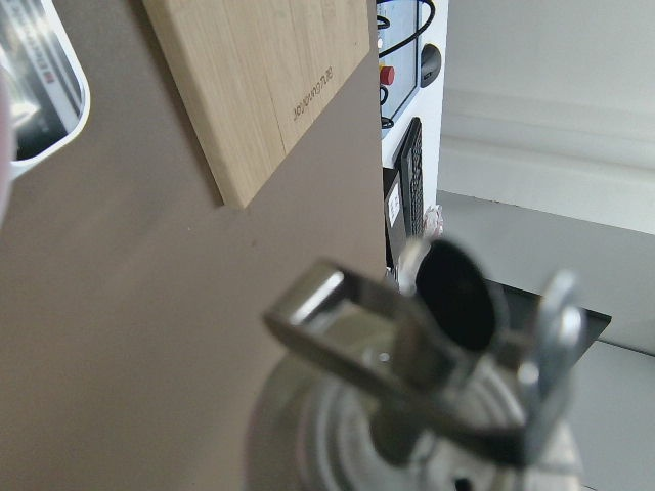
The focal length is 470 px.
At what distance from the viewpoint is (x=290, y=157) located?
0.412m

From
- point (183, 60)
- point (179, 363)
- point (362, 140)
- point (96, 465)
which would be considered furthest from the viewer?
point (362, 140)

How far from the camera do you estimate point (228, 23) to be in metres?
0.275

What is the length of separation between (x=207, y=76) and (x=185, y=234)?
4.01 inches

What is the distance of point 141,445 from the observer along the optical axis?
0.323m

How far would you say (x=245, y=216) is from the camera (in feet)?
1.213

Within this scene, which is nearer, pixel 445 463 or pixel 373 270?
pixel 445 463

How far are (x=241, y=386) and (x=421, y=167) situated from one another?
2.866 feet

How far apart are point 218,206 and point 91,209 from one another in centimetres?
10.5

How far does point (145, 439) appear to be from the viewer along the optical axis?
326 mm

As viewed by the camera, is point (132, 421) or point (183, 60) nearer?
point (183, 60)

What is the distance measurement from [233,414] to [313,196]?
0.220m

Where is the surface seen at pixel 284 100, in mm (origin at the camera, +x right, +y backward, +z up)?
(-33, -349, 106)

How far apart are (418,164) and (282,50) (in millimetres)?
845

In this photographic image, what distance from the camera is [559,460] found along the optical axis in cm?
24.0

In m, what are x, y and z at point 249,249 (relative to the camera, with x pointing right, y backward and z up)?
(-0.065, -0.388, -0.004)

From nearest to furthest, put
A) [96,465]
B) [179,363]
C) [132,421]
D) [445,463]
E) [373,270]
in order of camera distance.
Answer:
[445,463], [96,465], [132,421], [179,363], [373,270]

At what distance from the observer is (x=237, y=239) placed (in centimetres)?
36.9

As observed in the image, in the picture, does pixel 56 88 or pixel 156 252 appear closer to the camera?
pixel 56 88

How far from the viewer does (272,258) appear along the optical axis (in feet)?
1.407

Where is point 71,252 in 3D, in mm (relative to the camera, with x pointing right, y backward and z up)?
(-128, -235, -4)

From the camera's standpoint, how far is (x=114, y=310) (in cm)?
27.1

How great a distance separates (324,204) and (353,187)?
8.0cm
